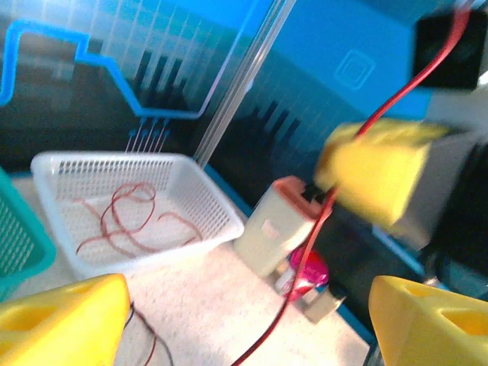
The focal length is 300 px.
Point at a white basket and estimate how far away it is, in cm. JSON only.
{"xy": [70, 179], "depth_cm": 56.3}
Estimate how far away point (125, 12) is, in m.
0.536
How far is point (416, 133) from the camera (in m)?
0.143
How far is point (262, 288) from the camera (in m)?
0.678
